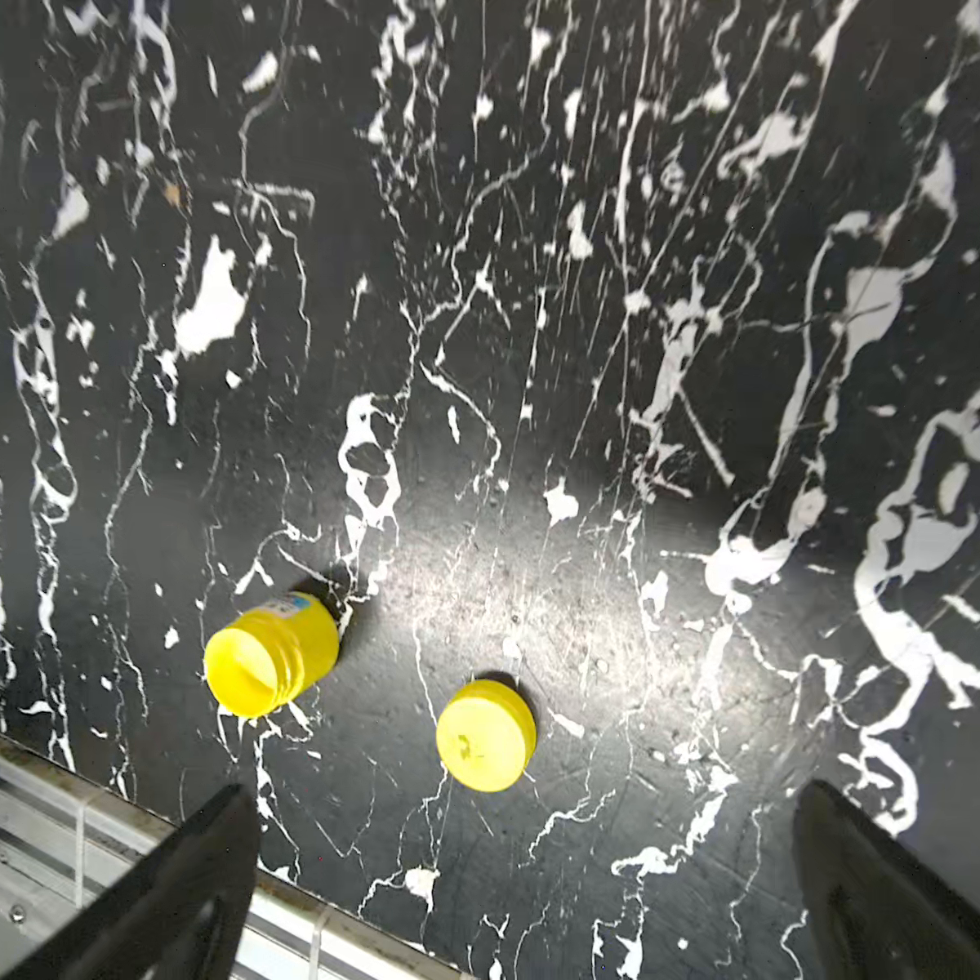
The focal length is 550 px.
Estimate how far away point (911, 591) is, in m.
0.15
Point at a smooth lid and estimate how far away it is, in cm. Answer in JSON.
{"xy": [485, 735], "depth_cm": 18.5}
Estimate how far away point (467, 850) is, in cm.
20.8
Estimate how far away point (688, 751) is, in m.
0.18
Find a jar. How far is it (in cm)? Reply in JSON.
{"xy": [271, 658], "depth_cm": 17.9}
